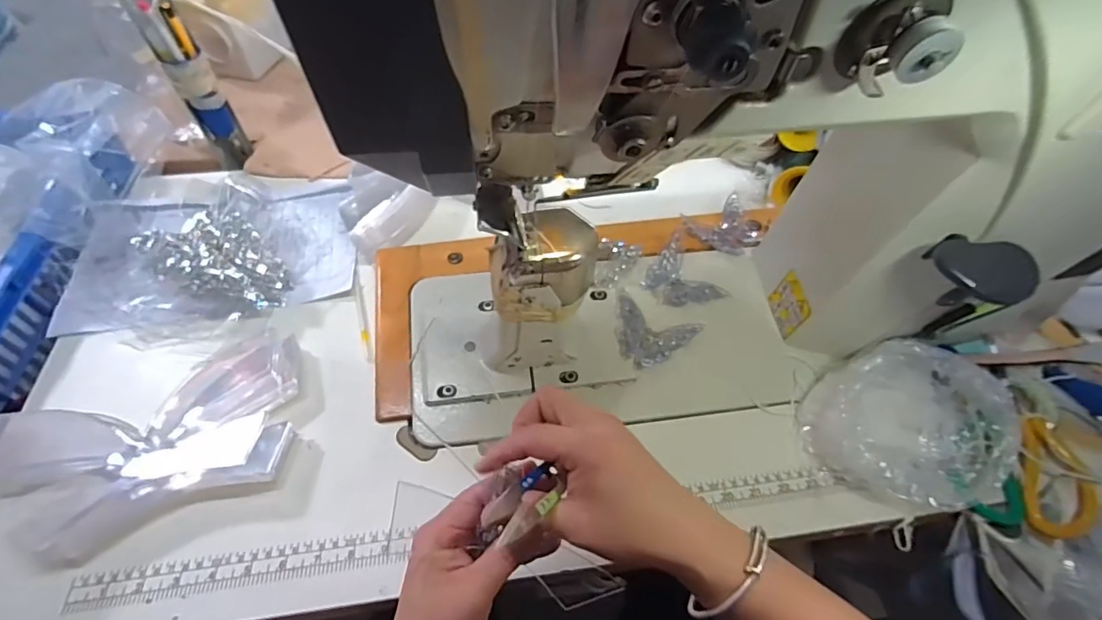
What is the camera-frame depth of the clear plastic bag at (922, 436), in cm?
43.6
